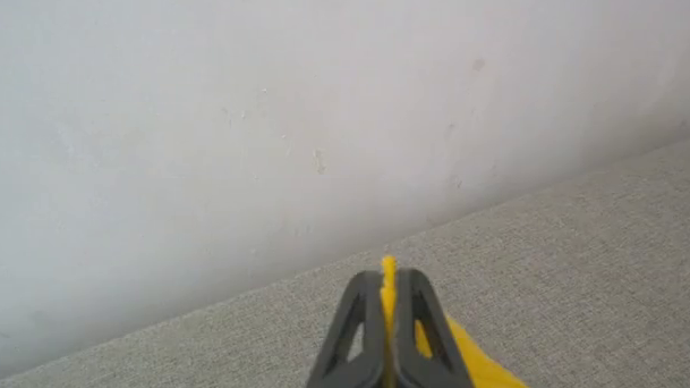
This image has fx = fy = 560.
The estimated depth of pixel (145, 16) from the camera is 29.6 cm.
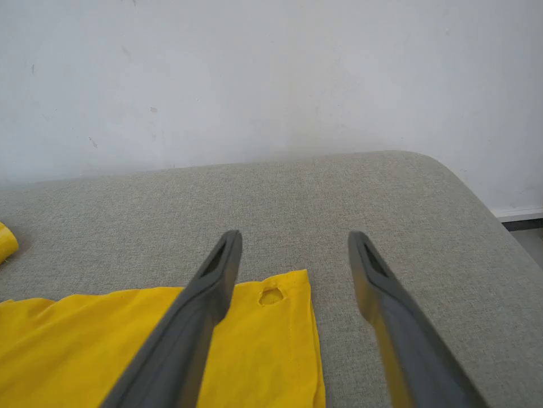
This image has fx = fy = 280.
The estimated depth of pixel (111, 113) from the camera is 47.4 cm.
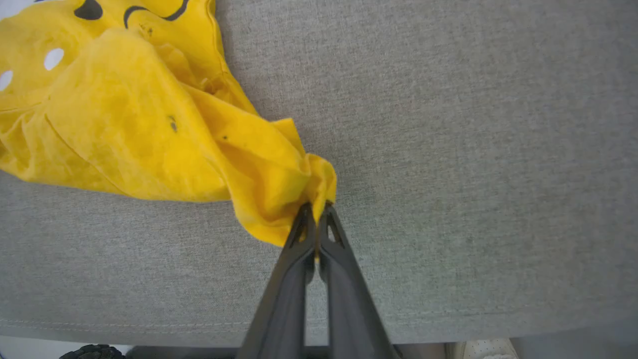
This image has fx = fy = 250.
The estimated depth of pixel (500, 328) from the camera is 12.1 cm.
